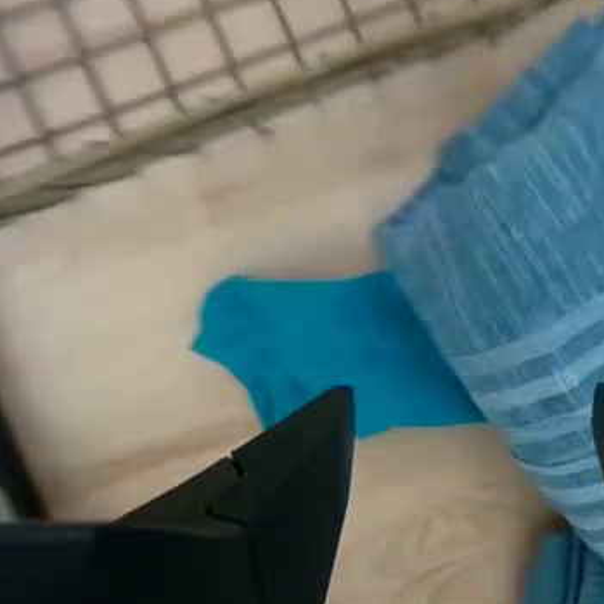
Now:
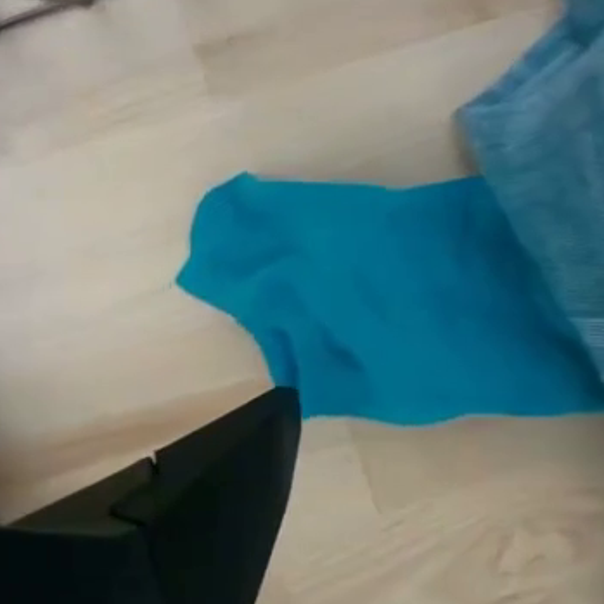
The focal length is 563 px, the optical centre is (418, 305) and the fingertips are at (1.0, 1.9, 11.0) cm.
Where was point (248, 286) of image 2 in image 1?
[241, 348]
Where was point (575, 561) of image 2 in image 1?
[479, 539]
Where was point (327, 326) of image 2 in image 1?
[294, 374]
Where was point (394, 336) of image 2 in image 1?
[337, 377]
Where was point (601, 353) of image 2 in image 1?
[465, 380]
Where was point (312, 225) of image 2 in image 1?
[283, 307]
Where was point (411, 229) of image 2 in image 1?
[346, 307]
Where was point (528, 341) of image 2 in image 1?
[426, 376]
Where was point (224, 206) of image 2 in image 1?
[223, 296]
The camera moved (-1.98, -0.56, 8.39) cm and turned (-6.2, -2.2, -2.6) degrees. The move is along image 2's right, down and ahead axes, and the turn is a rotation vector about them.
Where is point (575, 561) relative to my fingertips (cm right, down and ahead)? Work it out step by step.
Same point in image 1: (479, 539)
Lens distortion: small
Without the rotation = (479, 539) rotated by (6.2, 2.2, 2.6) degrees = (489, 474)
Parallax in y = 474 - 561 = -87 px
Pixels from centre = 474 - 305 = 169 px
Depth = (focal length · move down - pixels from centre · move ahead) / parallax = (563 · (-0.56) - 169 · 8.39) / (-87) = (-315.28 - 1417.91) / (-87) = -1733.19 / (-87) = 19.9 cm
Right of the camera = (x - centre x) · depth / focal length = (575 - 418) · 19.9 / 563 = 5.5 cm
Down from the camera = (y - centre y) · depth / focal length = (561 - 305) · 19.9 / 563 = 9.0 cm
Offset = (right, down, depth) - fingertips = (5.5, 9.0, 19.9) - (1.0, 1.9, 11.0) = (4.5, 7.1, 8.9) cm
Between the fingers? no
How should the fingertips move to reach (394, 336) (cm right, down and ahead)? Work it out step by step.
Same point in image 1: (337, 377)
Lens distortion: small
Without the rotation = (337, 377) rotated by (6.2, 2.2, 2.6) degrees = (358, 312)
Parallax in x = 358 - 394 = -36 px
Pixels from centre = 358 - 418 = -60 px
Depth = (focal length · move right - pixels from centre · move ahead) / parallax = (563 · (-1.98) - (-60) · 8.39) / (-36) = (-1114.74 - (-503.4)) / (-36) = -611.34 / (-36) = 17.0 cm
Right of the camera = (x - centre x) · depth / focal length = (394 - 418) · 17.0 / 563 = -0.7 cm
Down from the camera = (y - centre y) · depth / focal length = (336 - 305) · 17.0 / 563 = 0.9 cm
Offset = (right, down, depth) - fingertips = (-0.7, 0.9, 17.0) - (1.0, 1.9, 11.0) = (-1.7, -1.0, 6.0) cm
Between the fingers? no
